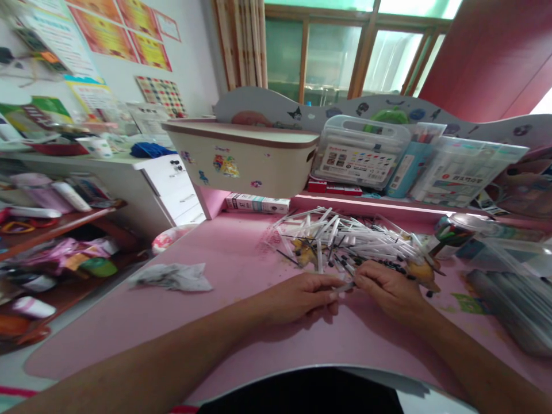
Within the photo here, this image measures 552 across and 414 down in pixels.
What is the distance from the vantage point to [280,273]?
34.6 cm

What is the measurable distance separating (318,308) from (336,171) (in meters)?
0.313

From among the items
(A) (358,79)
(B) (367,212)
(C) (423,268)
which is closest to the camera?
(C) (423,268)

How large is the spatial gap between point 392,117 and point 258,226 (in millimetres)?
441

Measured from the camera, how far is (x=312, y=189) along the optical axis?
0.362 metres

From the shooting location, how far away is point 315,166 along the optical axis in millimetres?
367

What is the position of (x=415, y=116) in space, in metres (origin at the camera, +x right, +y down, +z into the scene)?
(0.273, -0.239, 0.298)

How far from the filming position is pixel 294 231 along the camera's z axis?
1.483ft

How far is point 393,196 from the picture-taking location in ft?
1.132

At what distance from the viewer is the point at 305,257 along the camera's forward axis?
377 mm

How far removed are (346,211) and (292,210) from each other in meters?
0.165

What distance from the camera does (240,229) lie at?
483 mm

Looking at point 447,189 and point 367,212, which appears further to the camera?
point 367,212

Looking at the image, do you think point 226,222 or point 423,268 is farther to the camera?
point 226,222

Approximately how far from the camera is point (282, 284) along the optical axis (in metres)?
0.246

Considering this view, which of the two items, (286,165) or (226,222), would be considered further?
(226,222)

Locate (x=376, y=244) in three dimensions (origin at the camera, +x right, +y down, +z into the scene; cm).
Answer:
(22.7, 11.5, 37.0)

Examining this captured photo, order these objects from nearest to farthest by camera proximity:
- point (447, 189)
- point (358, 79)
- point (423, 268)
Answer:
point (447, 189), point (423, 268), point (358, 79)

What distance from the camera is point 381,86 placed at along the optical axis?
2.370 metres

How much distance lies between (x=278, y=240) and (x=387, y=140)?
0.363 m

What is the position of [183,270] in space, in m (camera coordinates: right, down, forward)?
(-0.155, 0.147, 0.357)

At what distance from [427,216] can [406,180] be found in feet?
1.212

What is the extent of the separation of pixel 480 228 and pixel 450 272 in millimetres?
137
